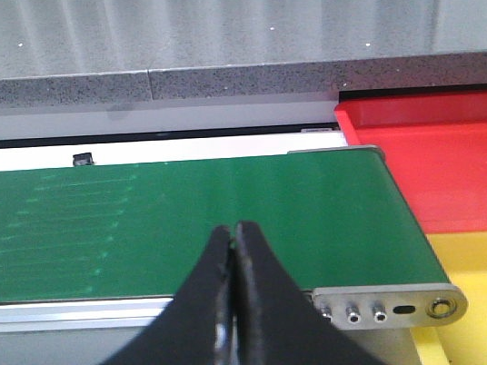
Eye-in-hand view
Query: how far left or right do the fingers have to go to be in line with the yellow tray at pixel (484, 262)
Result: 180 millimeters right.
Query: how far left or right do the fingers have to go to be in line with the red tray at pixel (454, 146)
Result: 239 millimeters right.
Query: how far is the yellow tray at pixel (484, 262) off the gripper line vertically in the hand cam
Result: 131 millimeters down.
Query: How far to go forward till I'm level with the red tray at pixel (454, 146)?
Result: 364 millimeters.
Query: Along the gripper's pointing direction, would the yellow tray at pixel (484, 262) lie beyond a 130 millimeters advance?
Result: Yes.
